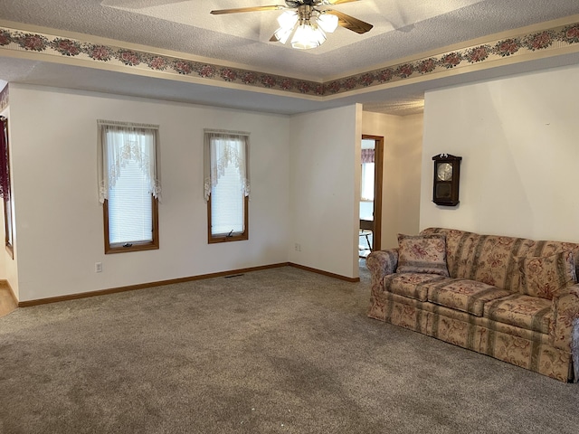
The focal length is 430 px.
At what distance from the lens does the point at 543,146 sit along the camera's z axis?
12.7ft

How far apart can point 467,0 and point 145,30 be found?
8.21ft

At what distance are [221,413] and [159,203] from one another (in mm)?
3381

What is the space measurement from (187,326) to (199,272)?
1861mm

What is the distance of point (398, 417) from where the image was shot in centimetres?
255

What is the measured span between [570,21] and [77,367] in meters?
4.55

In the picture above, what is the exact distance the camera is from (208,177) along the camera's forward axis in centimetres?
577

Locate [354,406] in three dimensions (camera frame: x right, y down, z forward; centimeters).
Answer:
(40, 118, 266)

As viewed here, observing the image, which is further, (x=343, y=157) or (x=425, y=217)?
(x=343, y=157)

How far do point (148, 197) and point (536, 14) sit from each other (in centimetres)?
440

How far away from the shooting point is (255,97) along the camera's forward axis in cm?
511

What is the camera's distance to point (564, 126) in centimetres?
372

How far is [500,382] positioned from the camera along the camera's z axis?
9.78 ft

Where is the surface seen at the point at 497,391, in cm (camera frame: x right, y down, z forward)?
(138, 117, 285)

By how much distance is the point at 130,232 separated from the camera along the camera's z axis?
5.27 metres

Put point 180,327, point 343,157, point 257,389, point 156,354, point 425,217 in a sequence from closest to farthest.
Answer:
point 257,389, point 156,354, point 180,327, point 425,217, point 343,157

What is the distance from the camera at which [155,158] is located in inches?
210

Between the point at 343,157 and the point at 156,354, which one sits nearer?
the point at 156,354

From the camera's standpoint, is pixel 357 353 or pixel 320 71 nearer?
pixel 357 353

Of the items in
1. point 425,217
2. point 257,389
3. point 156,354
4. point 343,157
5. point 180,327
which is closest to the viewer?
point 257,389

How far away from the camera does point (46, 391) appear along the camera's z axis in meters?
2.83

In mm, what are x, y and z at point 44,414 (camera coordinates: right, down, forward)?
(-1465, 1184, 2559)

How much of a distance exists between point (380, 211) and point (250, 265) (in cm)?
217
